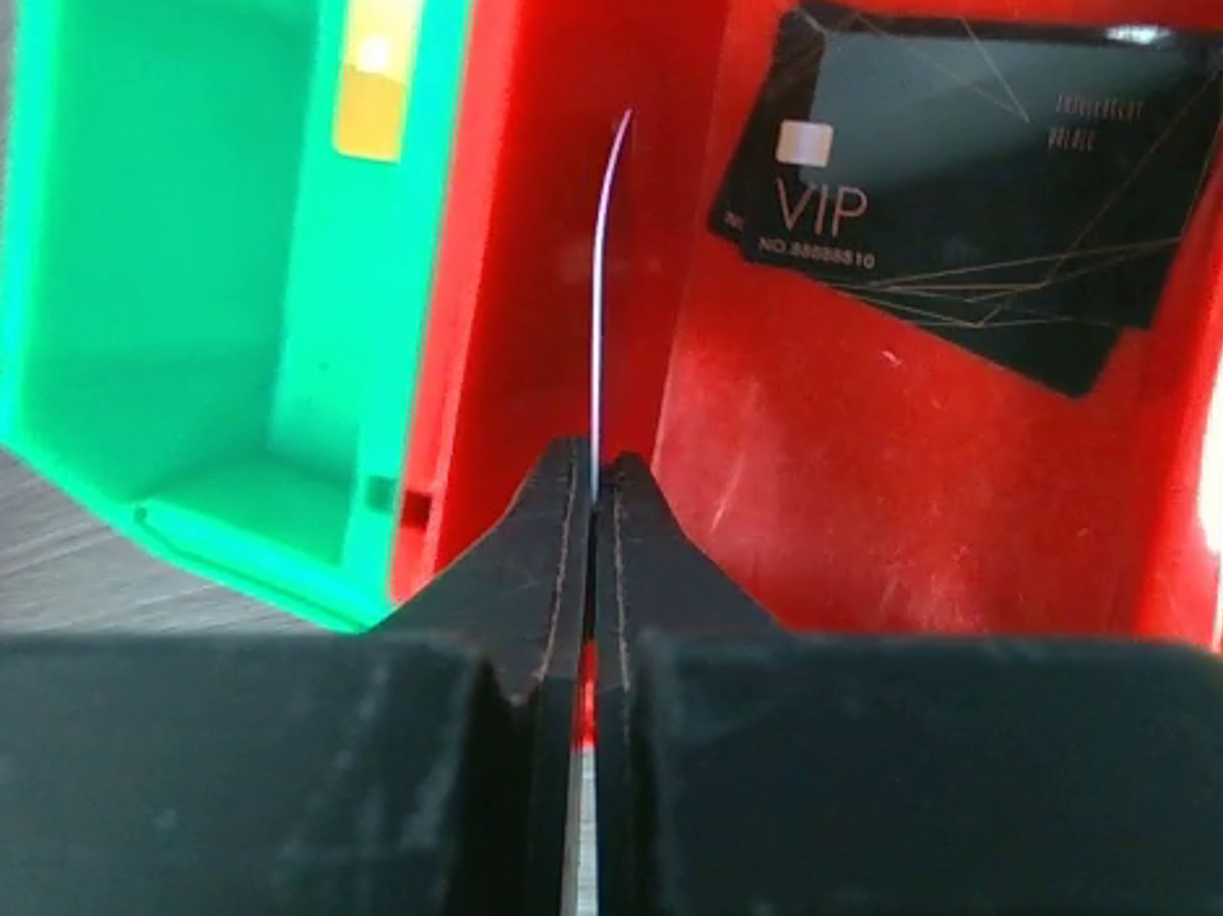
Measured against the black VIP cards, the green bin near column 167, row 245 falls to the left in the image.
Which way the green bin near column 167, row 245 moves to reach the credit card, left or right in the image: right.
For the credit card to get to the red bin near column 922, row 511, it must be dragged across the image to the right.
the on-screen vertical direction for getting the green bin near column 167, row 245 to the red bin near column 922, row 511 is down
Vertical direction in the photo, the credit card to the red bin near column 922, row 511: down.
